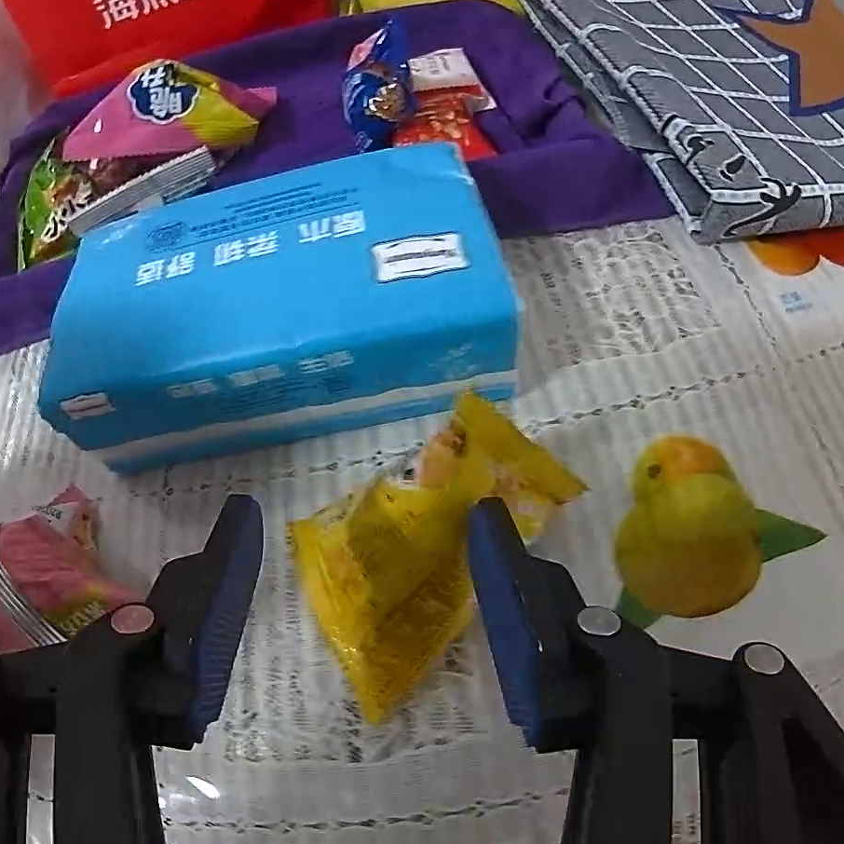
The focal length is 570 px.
1. Ranking the objects by how close they appear to the image's bottom edge, closest first, does the yellow snack packet near <401, 570> rank above the blue tissue pack?
A: no
B: yes
B
2. If you rotated this photo by 180 degrees, would the yellow snack packet near <401, 570> be the higher of the two, compared with the blue tissue pack?
A: yes
B: no
A
